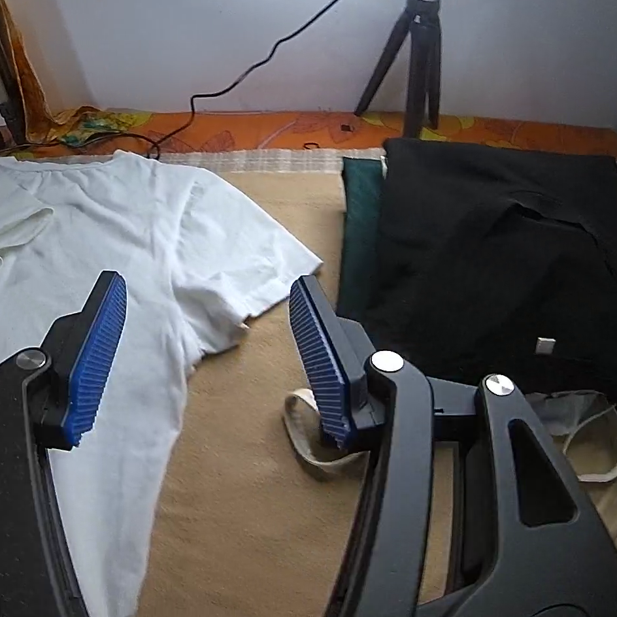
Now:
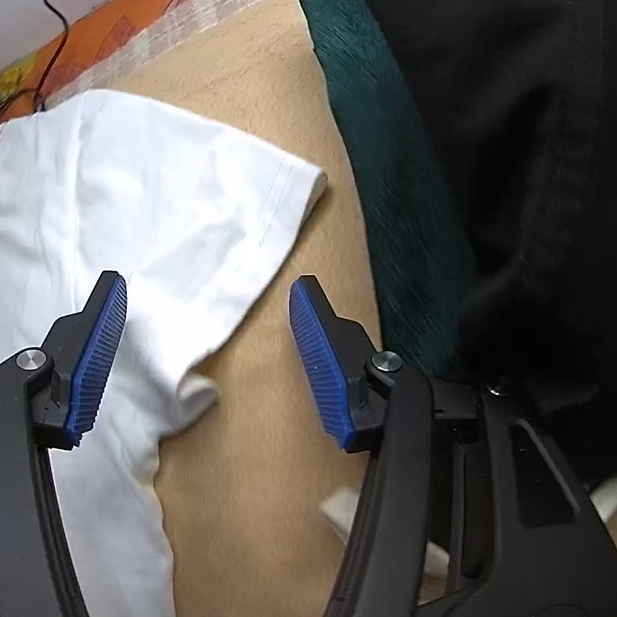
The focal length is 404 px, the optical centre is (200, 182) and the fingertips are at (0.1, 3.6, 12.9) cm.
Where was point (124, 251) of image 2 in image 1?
[207, 263]
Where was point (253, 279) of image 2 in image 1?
[276, 294]
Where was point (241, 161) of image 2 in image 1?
[285, 245]
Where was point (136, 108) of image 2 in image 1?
[234, 195]
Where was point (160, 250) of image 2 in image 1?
[233, 268]
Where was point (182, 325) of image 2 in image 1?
[237, 303]
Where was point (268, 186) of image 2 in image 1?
[294, 260]
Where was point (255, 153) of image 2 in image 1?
[293, 244]
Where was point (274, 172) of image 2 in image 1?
[300, 255]
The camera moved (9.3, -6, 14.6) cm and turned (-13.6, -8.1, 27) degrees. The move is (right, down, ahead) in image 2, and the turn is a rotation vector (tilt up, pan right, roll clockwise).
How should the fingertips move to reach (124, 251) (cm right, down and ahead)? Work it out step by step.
Same point in image 1: (207, 263)
Lens distortion: small
Without the rotation = (207, 263) rotated by (13.6, 8.1, -27) degrees = (276, 145)
Parallax in x = 276 − 124 = 152 px
Pixels from centre = 276 − 200 = 76 px
Depth = (focal length × move right − pixels from centre × move ahead) / parallax = (404 × 9.3 − 76 × 14.6) / 152 = (3757.2 − 1109.6) / 152 = 2647.6 / 152 = 17.4 cm
Right of the camera = (x − centre x) × depth / focal length = (124 − 200) × 17.4 / 404 = -3.3 cm
Down from the camera = (y − centre y) × depth / focal length = (251 − 182) × 17.4 / 404 = 3.0 cm
From the fingertips = (right, down, depth) − fingertips = (-3.3, 3.0, 17.4) − (0.1, 3.6, 12.9) = (-3.4, -0.6, 4.5) cm
Would closing now pinch that exact spot? no
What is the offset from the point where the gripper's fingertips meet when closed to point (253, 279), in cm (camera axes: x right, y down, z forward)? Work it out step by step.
Same point in image 1: (276, 294)
Lens distortion: small
Without the rotation = (276, 294) rotated by (13.6, 8.1, -27) degrees = (354, 141)
Parallax in y = 141 − 279 = -138 px
Pixels from centre = 141 − 182 = -41 px
Depth = (focal length × move down − pixels from centre × move ahead) / parallax = (404 × (-6) − (-41) × 14.6) / (-138) = (-2424 − (-598.6)) / (-138) = -1825.4 / (-138) = 13.2 cm
Right of the camera = (x − centre x) × depth / focal length = (253 − 200) × 13.2 / 404 = 1.7 cm
Down from the camera = (y − centre y) × depth / focal length = (279 − 182) × 13.2 / 404 = 3.2 cm
From the fingertips = (right, down, depth) − fingertips = (1.7, 3.2, 13.2) − (0.1, 3.6, 12.9) = (1.6, -0.4, 0.3) cm
Would closing now pinch that exact spot? yes
